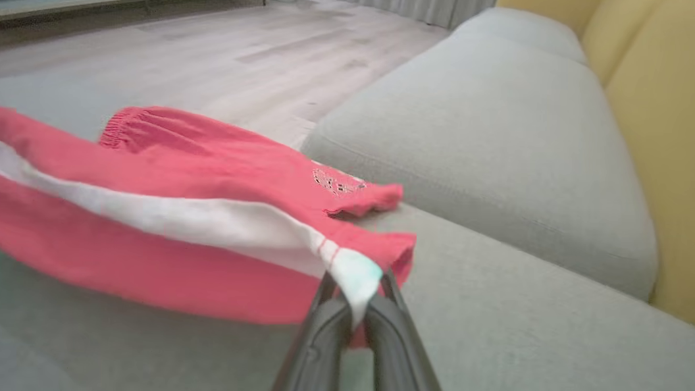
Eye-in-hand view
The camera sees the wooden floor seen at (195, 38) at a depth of 190 centimetres.
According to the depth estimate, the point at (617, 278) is 40 centimetres from the camera.
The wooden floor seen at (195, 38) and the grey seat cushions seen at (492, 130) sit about 190 centimetres from each other.
